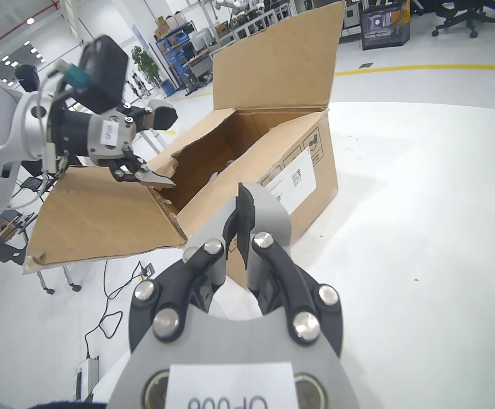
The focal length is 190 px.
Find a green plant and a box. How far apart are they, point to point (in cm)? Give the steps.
Green plant: pixel (147, 66), depth ~ 576.3 cm
Box: pixel (268, 122), depth ~ 34.1 cm
Gap in the image plane ~ 506.8 cm
Depth gap = 576.3 - 34.1 = 542.2 cm
Straight-line distance = sqrt(gap in the image plane**2 + depth gap**2) = sqrt(506.8**2 + 542.2**2) = 742.2 cm
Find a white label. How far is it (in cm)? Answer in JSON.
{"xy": [294, 183], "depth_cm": 25.7}
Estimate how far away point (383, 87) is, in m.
1.523
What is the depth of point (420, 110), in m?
0.363
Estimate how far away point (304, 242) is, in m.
0.300
